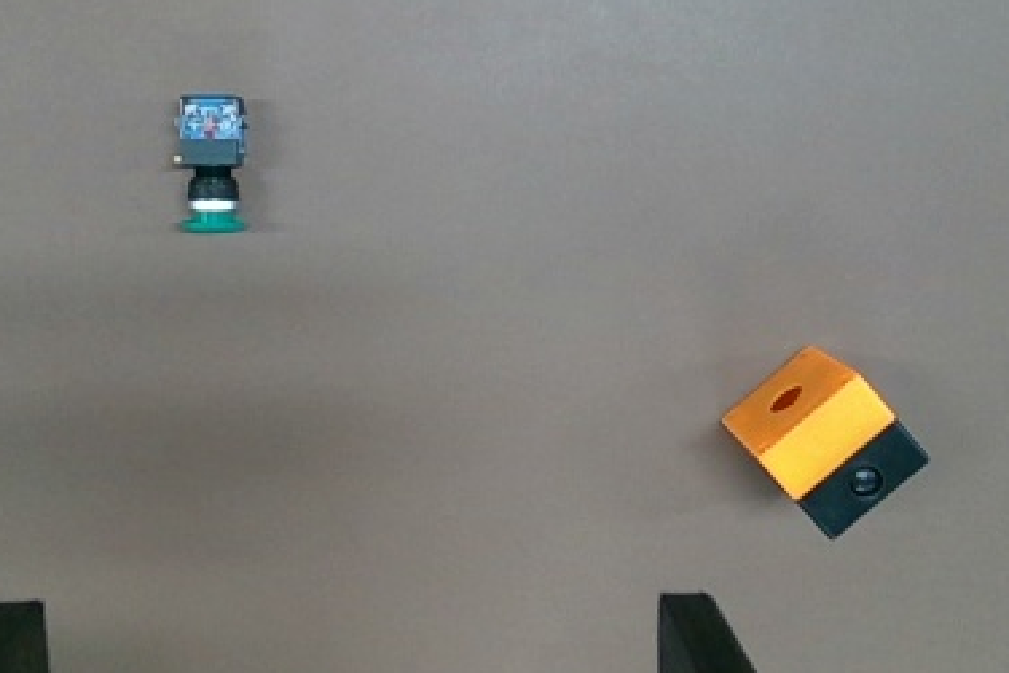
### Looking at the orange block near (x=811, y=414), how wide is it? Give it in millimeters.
I'd estimate 71 millimeters.

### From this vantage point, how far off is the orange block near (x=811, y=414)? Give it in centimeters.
Somewhere near 56.6 centimeters.

